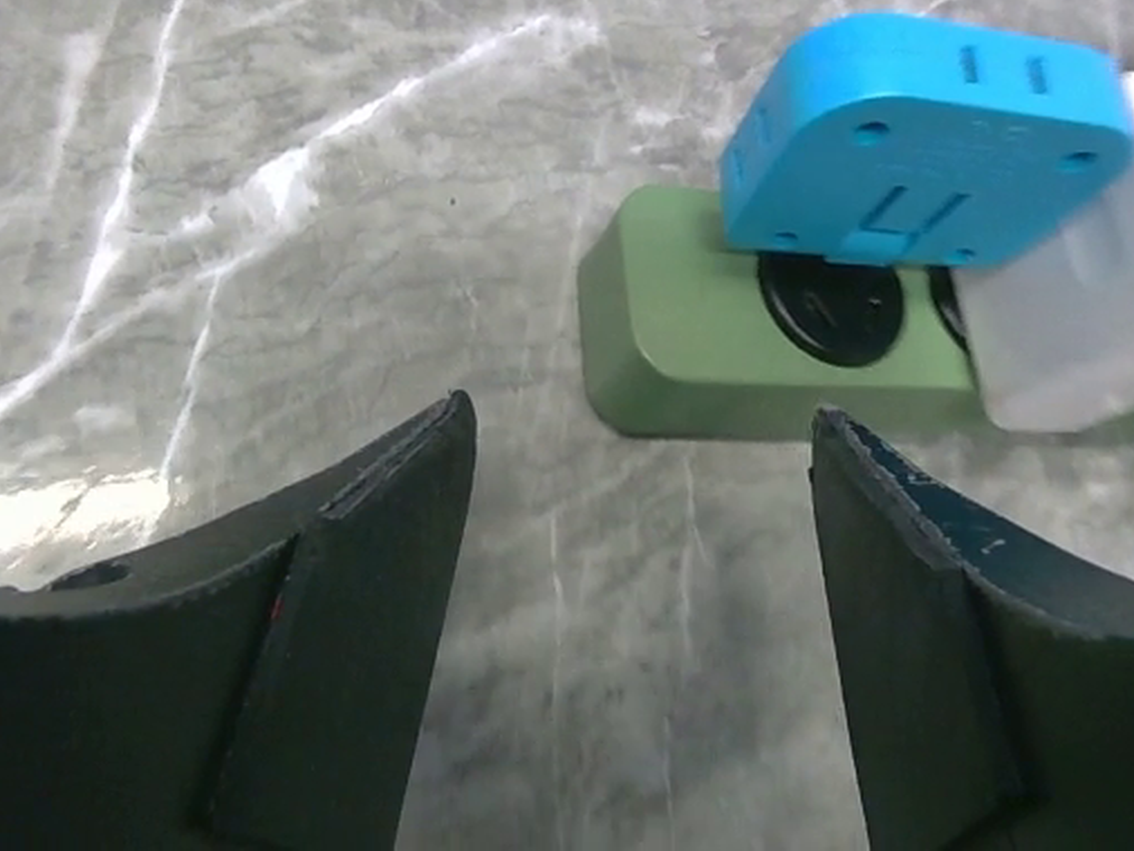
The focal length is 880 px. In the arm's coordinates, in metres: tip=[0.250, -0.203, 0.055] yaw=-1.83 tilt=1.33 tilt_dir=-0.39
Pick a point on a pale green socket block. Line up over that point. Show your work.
Pale green socket block: pixel (686, 352)
Spot straight below the gripper: (552, 476)
Gap right in the picture ≈ 0.013 m
Gap up in the picture ≈ 0.018 m
Picture right, in the arm's axes = (cos(yaw), sin(yaw)) = (cos(-1.83), sin(-1.83)) = (-0.256, -0.967)
Picture up, in the arm's axes = (-sin(yaw), cos(yaw)) = (0.967, -0.256)
Move = gap right · picture right + gap up · picture up = 0.013 · (-0.256, -0.967) + 0.018 · (0.967, -0.256) = (0.014, -0.017) m
New position = tip + move = (0.250, -0.203) + (0.014, -0.017) = (0.264, -0.220) m
Length of the move = √(0.014² + (-0.017)²) = 0.022 m
Already lined up (within 0.02 m)? 0.022 ≥ 0.02, so no
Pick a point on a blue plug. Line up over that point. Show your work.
Blue plug: pixel (915, 139)
Spot straight below the gripper: (552, 476)
Gap right in the picture ≈ 0.026 m
Gap up in the picture ≈ 0.039 m
Picture right, in the arm's axes = (cos(yaw), sin(yaw)) = (cos(-1.83), sin(-1.83)) = (-0.256, -0.967)
Picture up, in the arm's axes = (-sin(yaw), cos(yaw)) = (0.967, -0.256)
Move = gap right · picture right + gap up · picture up = 0.026 · (-0.256, -0.967) + 0.039 · (0.967, -0.256) = (0.031, -0.035) m
New position = tip + move = (0.250, -0.203) + (0.031, -0.035) = (0.281, -0.238) m
Length of the move = √(0.031² + (-0.035)²) = 0.047 m
Already lined up (within 0.02 m)? 0.047 ≥ 0.02, so no
